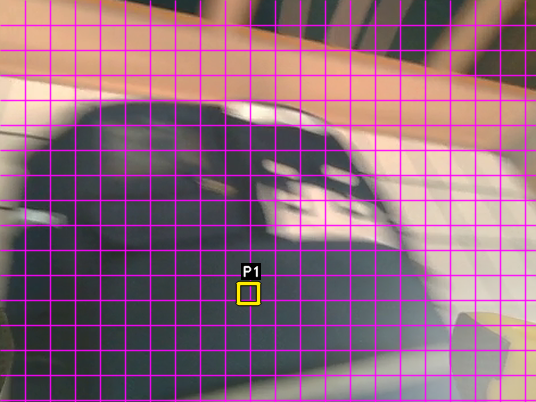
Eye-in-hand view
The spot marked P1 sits 20 cm from the gripper's fingertips.
